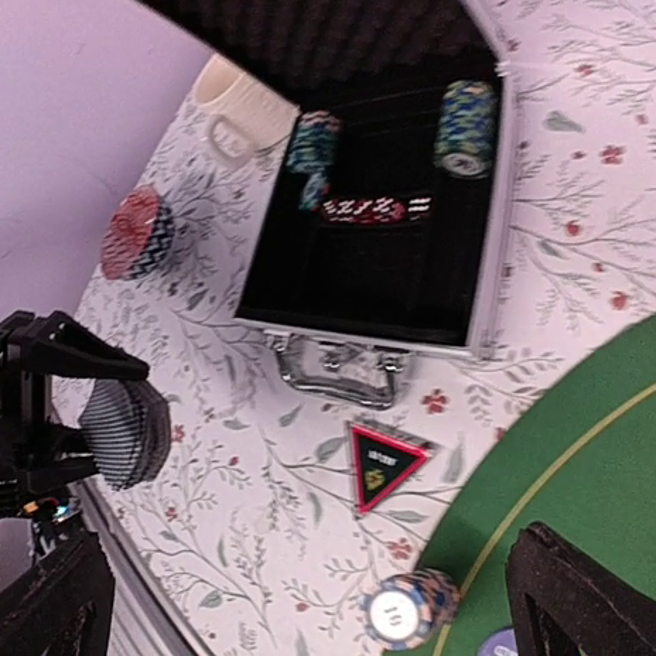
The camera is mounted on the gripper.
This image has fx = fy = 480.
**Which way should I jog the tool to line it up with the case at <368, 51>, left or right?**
Right, as far as I can tell.

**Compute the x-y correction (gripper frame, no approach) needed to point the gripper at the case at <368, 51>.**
The in-plane displacement from the gripper axis to the case at <368, 51> amounts to 5.0 centimeters to the right and 12.8 centimeters up.

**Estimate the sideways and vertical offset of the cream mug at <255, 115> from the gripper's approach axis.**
It's 4.6 centimeters to the left and 7.4 centimeters up in the gripper's frame.

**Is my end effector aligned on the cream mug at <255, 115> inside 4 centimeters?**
no

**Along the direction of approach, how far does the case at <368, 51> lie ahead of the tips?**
Approx. 32.2 centimeters.

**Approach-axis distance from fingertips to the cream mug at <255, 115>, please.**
Estimated 42.0 centimeters.

